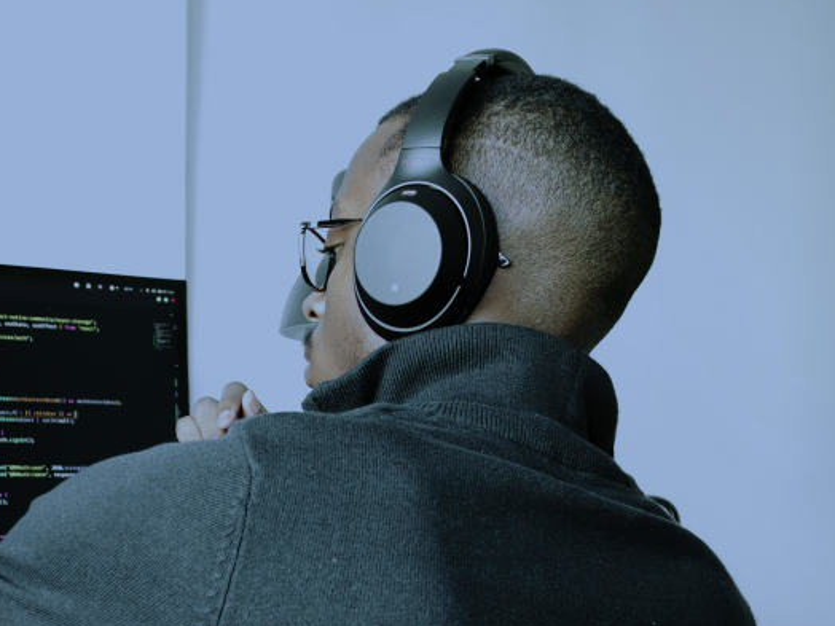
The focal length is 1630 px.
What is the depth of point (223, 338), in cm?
188.8
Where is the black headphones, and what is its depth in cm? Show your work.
Position in the image: (429, 217)
Edges: (397, 338), (470, 54)
Apparent size = sqrt((470 - 397)^2 + (338 - 54)^2) = 293 px
Actual size ≈ 19.3 cm
Distance from the camera = focal length * actual size / apparent size = 1630 * 19.3 / 293 = 107.4 cm
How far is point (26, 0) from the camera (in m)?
1.678
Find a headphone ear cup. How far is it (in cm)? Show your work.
Position in the image: (410, 258)
Edges: (389, 340), (429, 183)
Apparent size = sqrt((429 - 389)^2 + (340 - 183)^2) = 162 px
Actual size ≈ 10.6 cm
Distance from the camera = focal length * actual size / apparent size = 1630 * 10.6 / 162 = 106.7 cm
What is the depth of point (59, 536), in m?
0.885
